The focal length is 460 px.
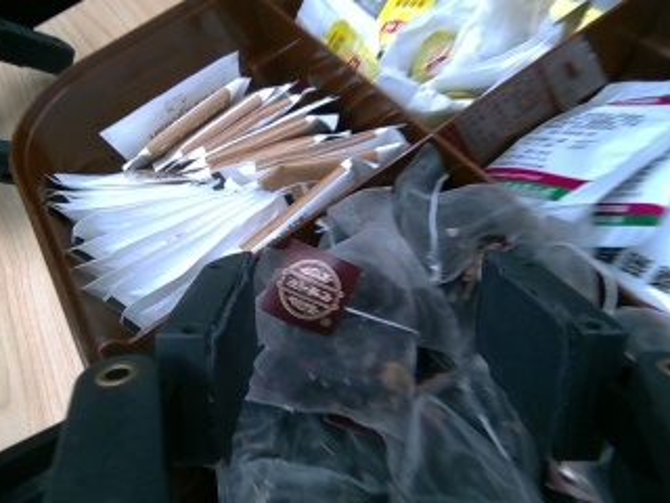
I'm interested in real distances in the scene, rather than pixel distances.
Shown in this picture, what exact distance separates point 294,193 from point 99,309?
0.235ft

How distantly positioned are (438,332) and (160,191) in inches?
4.35

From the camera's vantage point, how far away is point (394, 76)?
175 millimetres

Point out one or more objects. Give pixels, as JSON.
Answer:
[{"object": "clear sachet", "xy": [336, 336]}]

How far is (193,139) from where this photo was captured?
0.642ft

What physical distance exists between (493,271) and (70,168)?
0.185 metres

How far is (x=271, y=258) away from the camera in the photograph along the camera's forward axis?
0.144 meters

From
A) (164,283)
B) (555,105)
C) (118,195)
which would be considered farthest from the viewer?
(555,105)

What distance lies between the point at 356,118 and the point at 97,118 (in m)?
0.115

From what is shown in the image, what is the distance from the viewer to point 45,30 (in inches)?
12.85

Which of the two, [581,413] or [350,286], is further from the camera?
[350,286]

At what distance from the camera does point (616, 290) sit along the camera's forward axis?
119mm

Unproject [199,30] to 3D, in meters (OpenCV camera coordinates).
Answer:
(-0.062, -0.101, 0.205)

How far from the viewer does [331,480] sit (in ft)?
0.373

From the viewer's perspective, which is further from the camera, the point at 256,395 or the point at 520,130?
the point at 520,130

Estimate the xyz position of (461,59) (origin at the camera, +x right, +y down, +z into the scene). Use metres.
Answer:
(0.050, -0.075, 0.179)

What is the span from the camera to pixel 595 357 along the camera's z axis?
0.219ft

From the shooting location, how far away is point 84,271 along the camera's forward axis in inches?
5.84
